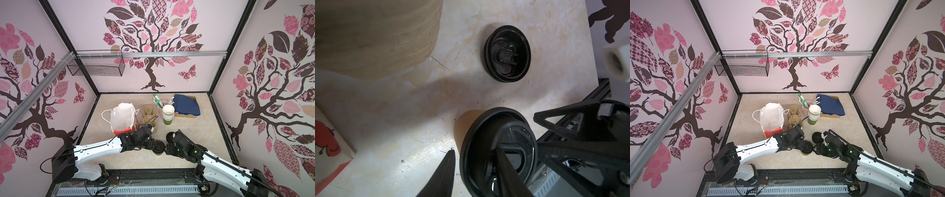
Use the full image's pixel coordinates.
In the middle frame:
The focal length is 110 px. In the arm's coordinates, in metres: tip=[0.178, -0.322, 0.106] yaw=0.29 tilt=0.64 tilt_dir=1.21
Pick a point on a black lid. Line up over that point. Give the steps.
Black lid: pixel (477, 136)
Where the gripper would land: (473, 157)
Offset right in the image: about 0.005 m
Offset up in the image: about 0.014 m
Image right, in the arm's axes = (cos(yaw), sin(yaw)) = (cos(0.29), sin(0.29)) = (0.958, 0.286)
Image up, in the arm's axes = (-sin(yaw), cos(yaw)) = (-0.286, 0.958)
Move = offset right * image right + offset up * image up = 0.005 * (0.958, 0.286) + 0.014 * (-0.286, 0.958) = (0.001, 0.015) m
New position = tip + move = (0.178, -0.322) + (0.001, 0.015) = (0.179, -0.307) m
Distance to move = sqrt(0.001^2 + 0.015^2) = 0.015 m
Lined up to begin with (within 0.02 m)? 0.015 < 0.02, so yes
